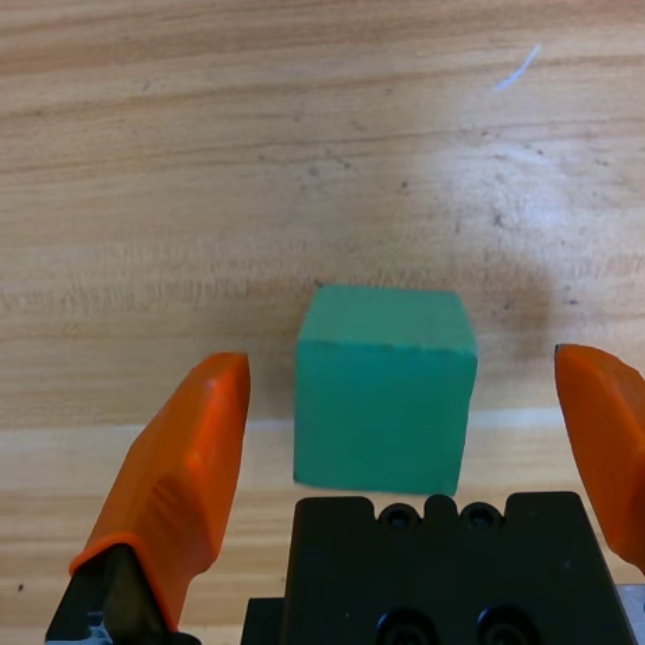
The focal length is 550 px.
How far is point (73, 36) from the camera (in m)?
0.134
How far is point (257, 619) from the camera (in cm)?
7.5
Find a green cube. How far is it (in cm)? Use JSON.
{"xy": [385, 354], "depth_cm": 12.0}
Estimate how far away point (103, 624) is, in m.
0.070
